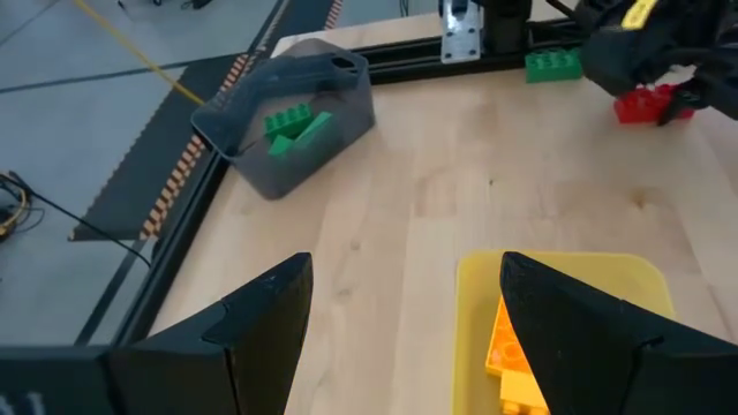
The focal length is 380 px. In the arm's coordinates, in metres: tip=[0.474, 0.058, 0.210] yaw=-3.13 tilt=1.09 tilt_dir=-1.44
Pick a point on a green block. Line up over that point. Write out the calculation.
Green block: at (551, 65)
Going straight down, the gripper lands: below the picture
Offset right in the picture ≈ 0.166 m
Offset up in the picture ≈ 0.356 m
Picture right, in the arm's axes = (cos(yaw), sin(yaw)) = (cos(-3.13), sin(-3.13)) = (-1.000, -0.012)
Picture up, in the arm's axes = (-sin(yaw), cos(yaw)) = (0.012, -1.000)
Move = offset right × picture right + offset up × picture up = 0.166 × (-1.000, -0.012) + 0.356 × (0.012, -1.000) = (-0.162, -0.358) m
New position = tip + move = (0.474, 0.058) + (-0.162, -0.358) = (0.312, -0.300) m
Distance to move = √((-0.162)² + (-0.358)²) = 0.393 m
Lined up before the move (within 0.02 m)? 0.393 ≥ 0.02, so no
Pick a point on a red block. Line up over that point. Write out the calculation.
Red block: at (641, 104)
Going straight down, the gripper lands: below the picture
Offset right in the picture ≈ 0.223 m
Offset up in the picture ≈ 0.264 m
Picture right, in the arm's axes = (cos(yaw), sin(yaw)) = (cos(-3.13), sin(-3.13)) = (-1.000, -0.012)
Picture up, in the arm's axes = (-sin(yaw), cos(yaw)) = (0.012, -1.000)
Move = offset right × picture right + offset up × picture up = 0.223 × (-1.000, -0.012) + 0.264 × (0.012, -1.000) = (-0.220, -0.267) m
New position = tip + move = (0.474, 0.058) + (-0.220, -0.267) = (0.254, -0.209) m
Distance to move = √((-0.220)² + (-0.267)²) = 0.346 m
Lined up before the move (within 0.02 m)? 0.346 ≥ 0.02, so no
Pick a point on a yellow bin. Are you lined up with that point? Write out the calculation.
Yellow bin: at (618, 272)
Going straight down, the gripper lands: below the picture
Offset right in the picture ≈ 0.124 m
Offset up in the picture ≈ 0.078 m
Picture right, in the arm's axes = (cos(yaw), sin(yaw)) = (cos(-3.13), sin(-3.13)) = (-1.000, -0.012)
Picture up, in the arm's axes = (-sin(yaw), cos(yaw)) = (0.012, -1.000)
Move = offset right × picture right + offset up × picture up = 0.124 × (-1.000, -0.012) + 0.078 × (0.012, -1.000) = (-0.123, -0.079) m
New position = tip + move = (0.474, 0.058) + (-0.123, -0.079) = (0.351, -0.021) m
Distance to move = √((-0.123)² + (-0.079)²) = 0.146 m
Lined up (within 0.02 m)? 0.146 ≥ 0.02, so no
